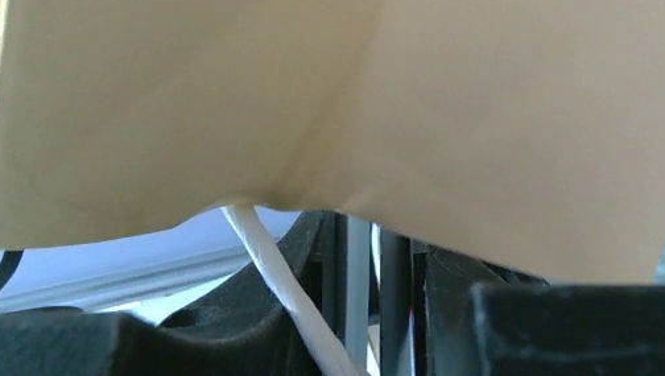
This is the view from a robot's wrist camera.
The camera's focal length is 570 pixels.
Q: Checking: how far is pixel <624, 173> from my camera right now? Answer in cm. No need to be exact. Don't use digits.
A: nine centimetres
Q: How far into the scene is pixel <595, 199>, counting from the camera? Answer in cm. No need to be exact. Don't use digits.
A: nine centimetres
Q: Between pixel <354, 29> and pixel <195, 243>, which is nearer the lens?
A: pixel <354, 29>
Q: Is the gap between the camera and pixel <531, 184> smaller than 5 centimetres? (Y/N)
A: N
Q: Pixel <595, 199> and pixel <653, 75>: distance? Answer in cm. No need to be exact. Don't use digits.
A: two centimetres
